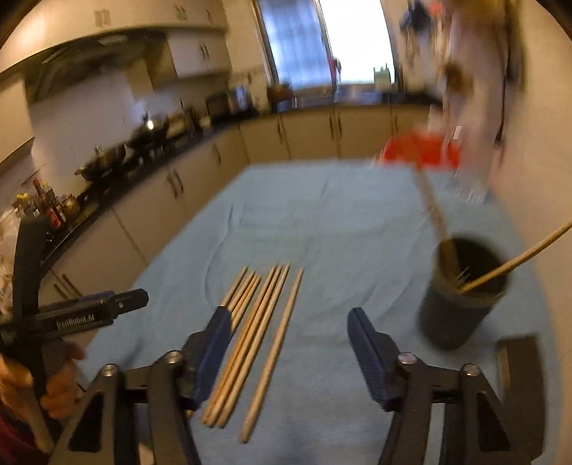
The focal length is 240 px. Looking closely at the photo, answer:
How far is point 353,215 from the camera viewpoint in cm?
41.5

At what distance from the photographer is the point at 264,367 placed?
0.728ft

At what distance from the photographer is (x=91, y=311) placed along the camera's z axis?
0.413 feet

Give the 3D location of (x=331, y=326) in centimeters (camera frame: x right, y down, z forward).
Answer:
(5.2, 10.7, 24.9)

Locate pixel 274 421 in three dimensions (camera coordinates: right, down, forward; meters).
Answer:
(-0.011, 0.179, 0.170)

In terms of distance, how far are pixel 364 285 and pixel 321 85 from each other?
208.7 centimetres

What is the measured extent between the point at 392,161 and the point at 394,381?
0.932 meters

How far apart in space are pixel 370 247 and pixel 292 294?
0.140 meters

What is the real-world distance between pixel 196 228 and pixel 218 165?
110.7cm

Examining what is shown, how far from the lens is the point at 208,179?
1.402 meters

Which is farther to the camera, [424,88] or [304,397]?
[424,88]

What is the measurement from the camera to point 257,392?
0.646 feet

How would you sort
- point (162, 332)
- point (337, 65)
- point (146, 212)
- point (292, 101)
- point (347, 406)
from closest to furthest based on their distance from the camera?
point (347, 406), point (162, 332), point (146, 212), point (337, 65), point (292, 101)

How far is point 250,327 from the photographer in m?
0.266

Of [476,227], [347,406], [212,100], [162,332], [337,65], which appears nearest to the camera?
[347,406]

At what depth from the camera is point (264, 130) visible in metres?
1.585

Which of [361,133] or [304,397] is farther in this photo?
[361,133]

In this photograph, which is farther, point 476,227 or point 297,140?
point 297,140

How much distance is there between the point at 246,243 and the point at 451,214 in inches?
15.22

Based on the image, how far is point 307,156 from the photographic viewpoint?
5.294 feet

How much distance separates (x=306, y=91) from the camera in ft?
5.958

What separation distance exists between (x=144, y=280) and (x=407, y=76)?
6.768 ft

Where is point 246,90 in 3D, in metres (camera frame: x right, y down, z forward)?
(-0.311, -1.137, 1.612)
